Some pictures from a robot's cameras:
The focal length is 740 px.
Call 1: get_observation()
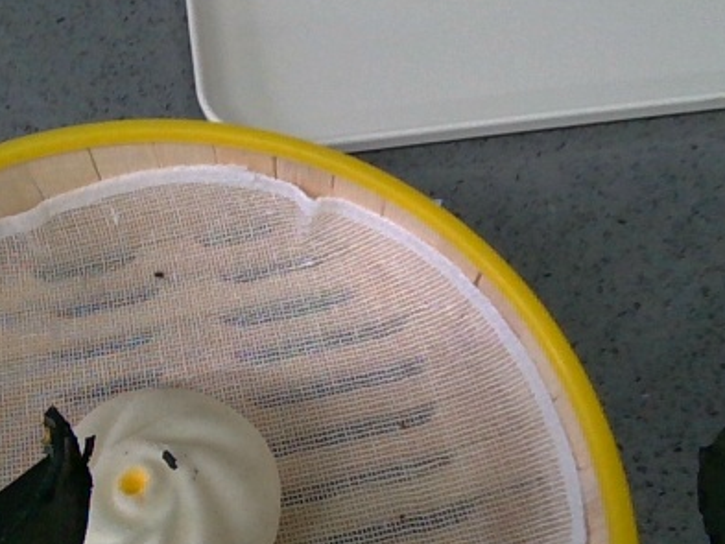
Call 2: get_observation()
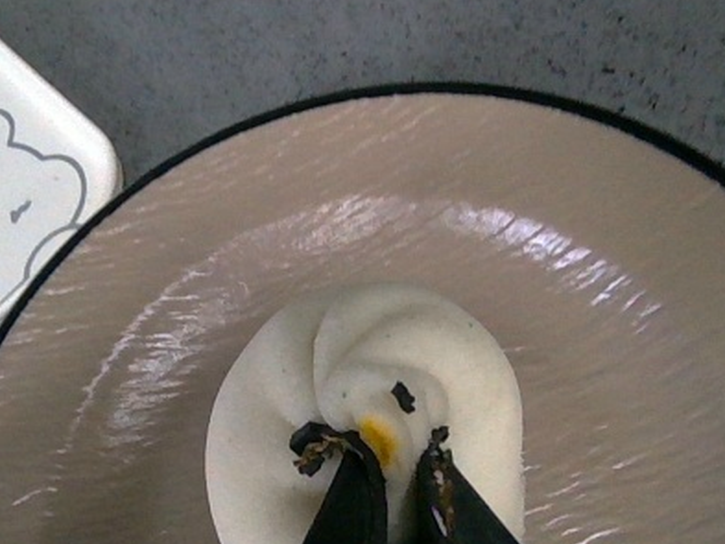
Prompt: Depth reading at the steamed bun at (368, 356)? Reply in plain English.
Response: Depth: 9.9 cm.

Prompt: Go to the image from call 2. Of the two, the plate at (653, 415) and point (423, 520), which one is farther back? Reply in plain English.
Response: That's the plate at (653, 415).

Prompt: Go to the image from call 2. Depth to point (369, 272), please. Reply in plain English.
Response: That's 20.4 cm.

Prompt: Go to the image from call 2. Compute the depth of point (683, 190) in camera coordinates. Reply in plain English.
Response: Estimated at 17.3 cm.

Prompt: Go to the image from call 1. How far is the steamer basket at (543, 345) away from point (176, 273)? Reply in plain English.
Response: 10.7 cm

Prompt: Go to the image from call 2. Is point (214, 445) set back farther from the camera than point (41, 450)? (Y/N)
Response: N

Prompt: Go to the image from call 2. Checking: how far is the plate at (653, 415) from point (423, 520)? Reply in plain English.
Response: approx 10.5 cm

